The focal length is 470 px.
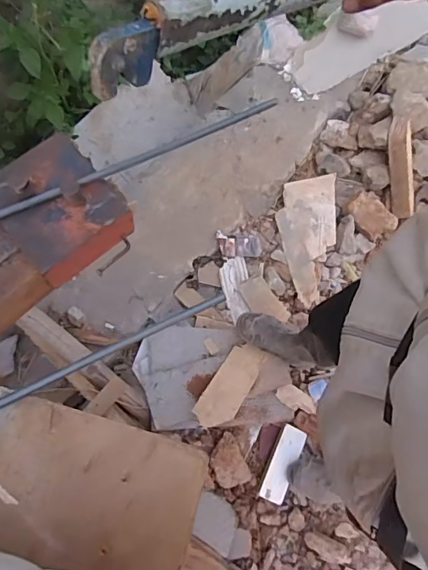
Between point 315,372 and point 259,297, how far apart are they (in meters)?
0.265

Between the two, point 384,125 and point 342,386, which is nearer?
point 342,386

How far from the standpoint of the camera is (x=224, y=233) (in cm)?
143.3

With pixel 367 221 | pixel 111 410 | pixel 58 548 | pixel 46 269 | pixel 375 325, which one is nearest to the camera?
pixel 58 548

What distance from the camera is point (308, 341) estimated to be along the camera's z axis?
3.972 feet

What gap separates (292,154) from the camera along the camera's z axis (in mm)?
1513

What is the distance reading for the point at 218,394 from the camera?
1289mm

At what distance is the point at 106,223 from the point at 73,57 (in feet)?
3.983

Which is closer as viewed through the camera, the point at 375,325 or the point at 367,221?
the point at 375,325

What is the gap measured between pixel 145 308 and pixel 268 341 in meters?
0.366

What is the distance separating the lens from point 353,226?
144.9 cm

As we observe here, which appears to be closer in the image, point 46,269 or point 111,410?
point 46,269

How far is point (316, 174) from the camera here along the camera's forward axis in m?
1.515

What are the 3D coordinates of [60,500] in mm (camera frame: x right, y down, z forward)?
(-109, 152, 337)

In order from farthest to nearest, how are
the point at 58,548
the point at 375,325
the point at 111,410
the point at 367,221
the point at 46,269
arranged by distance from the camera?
1. the point at 367,221
2. the point at 111,410
3. the point at 375,325
4. the point at 46,269
5. the point at 58,548

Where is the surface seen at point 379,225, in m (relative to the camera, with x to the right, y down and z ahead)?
(0.502, -0.186, 1.446)

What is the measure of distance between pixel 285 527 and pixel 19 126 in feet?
5.033

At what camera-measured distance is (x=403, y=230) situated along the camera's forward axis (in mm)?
501

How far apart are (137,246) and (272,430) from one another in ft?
2.119

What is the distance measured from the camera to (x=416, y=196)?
1.463m

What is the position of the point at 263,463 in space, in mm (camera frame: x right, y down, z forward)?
(132, 481, 1316)

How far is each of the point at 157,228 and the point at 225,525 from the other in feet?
2.698

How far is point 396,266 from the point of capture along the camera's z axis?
47.8cm
